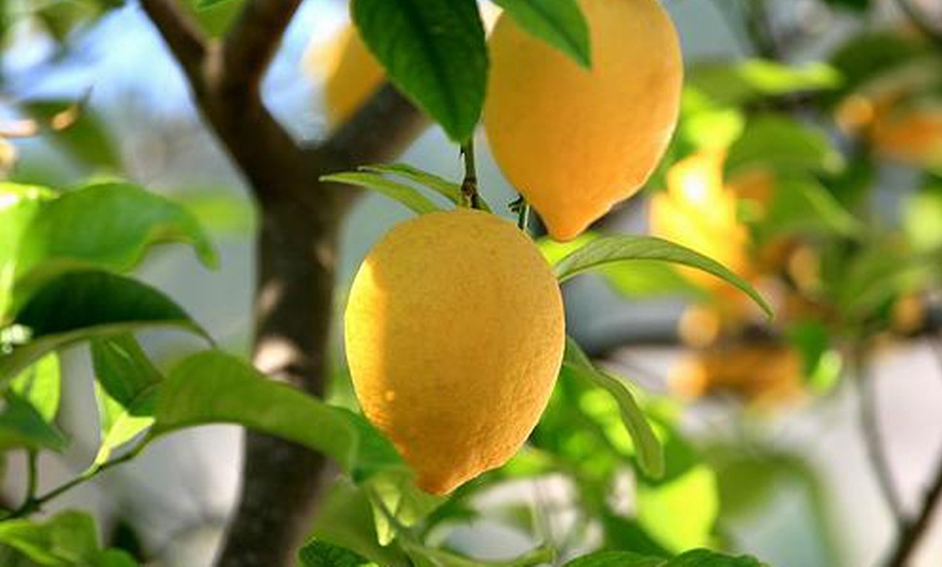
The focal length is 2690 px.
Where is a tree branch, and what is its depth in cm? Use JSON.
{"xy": [374, 132], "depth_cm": 116.6}
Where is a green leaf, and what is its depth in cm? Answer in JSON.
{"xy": [264, 411], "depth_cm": 77.5}
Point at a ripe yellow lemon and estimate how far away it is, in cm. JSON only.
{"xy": [455, 342], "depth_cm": 77.9}
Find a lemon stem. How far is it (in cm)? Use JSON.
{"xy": [469, 176], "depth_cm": 85.1}
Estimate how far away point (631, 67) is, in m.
0.856
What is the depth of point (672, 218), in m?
1.494
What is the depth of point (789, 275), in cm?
173.7
